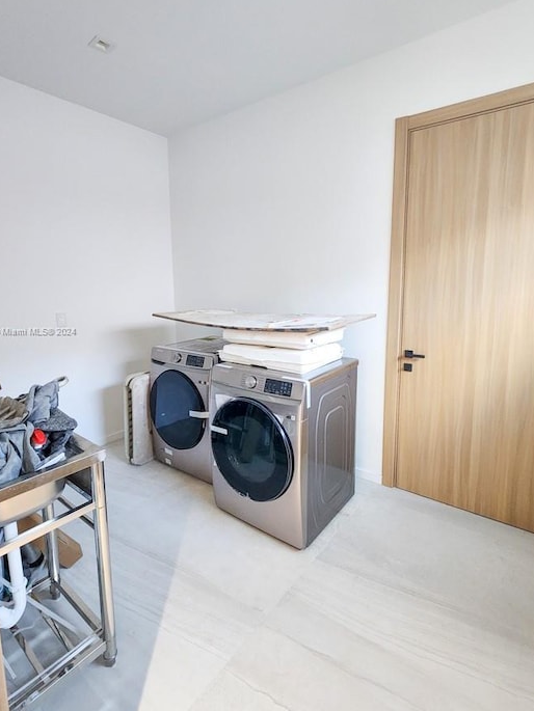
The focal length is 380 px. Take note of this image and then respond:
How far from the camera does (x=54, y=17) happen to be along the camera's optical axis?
176 cm

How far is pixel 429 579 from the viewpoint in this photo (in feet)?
5.98

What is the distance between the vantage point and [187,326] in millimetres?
3532

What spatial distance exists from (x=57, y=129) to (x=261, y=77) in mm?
1497

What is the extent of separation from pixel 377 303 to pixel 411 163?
0.84 m

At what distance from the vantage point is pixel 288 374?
6.29 ft

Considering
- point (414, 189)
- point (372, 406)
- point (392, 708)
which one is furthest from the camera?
point (372, 406)

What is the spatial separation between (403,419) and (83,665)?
1933 mm

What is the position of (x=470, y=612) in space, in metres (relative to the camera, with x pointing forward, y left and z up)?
(1.65, -0.86, -1.08)

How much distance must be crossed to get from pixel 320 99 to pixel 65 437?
2.45 metres

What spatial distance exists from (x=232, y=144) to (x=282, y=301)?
4.30 ft

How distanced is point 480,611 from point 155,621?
1369 mm

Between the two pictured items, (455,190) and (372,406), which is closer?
(455,190)

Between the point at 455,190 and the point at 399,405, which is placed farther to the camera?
the point at 399,405

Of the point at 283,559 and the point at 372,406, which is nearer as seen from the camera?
the point at 283,559

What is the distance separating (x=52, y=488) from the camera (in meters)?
1.19

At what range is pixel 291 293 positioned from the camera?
2746 millimetres

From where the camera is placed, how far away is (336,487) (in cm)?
223

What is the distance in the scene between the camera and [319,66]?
2.21m

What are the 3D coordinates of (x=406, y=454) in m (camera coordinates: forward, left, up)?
(2.44, -0.90, -0.62)

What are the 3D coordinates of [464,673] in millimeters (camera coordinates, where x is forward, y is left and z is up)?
(1416, -714, -1135)

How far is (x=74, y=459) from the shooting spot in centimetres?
120

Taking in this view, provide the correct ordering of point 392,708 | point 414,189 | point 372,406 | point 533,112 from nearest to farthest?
1. point 392,708
2. point 533,112
3. point 414,189
4. point 372,406
